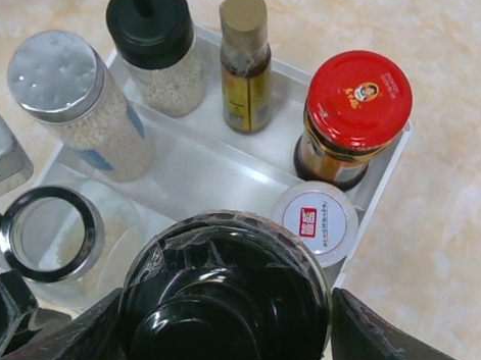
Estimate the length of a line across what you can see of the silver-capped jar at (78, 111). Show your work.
Real span ≈ 5.2 cm
Edges: (56, 134), (112, 78)
Span in the image = sqrt((112 - 56)^2 + (134 - 78)^2) = 79 px
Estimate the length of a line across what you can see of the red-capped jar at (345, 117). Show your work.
Real span ≈ 6.1 cm
Edges: (306, 107), (399, 132)
Span in the image = sqrt((399 - 306)^2 + (132 - 107)^2) = 96 px
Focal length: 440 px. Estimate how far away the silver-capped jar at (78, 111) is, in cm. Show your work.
Distance = focal length * real span / span in the image = 440 * 5.2 / 79 = 29.0 cm
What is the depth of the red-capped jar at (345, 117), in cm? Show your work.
Distance = focal length * real span / span in the image = 440 * 6.1 / 96 = 28.0 cm
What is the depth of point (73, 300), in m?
0.373
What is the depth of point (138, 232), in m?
0.402
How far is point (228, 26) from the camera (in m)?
0.272
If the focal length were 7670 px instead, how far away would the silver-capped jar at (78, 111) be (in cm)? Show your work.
Distance = focal length * real span / span in the image = 7670 * 5.2 / 79 = 504.9 cm
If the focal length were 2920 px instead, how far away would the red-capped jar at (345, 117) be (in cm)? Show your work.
Distance = focal length * real span / span in the image = 2920 * 6.1 / 96 = 185.5 cm
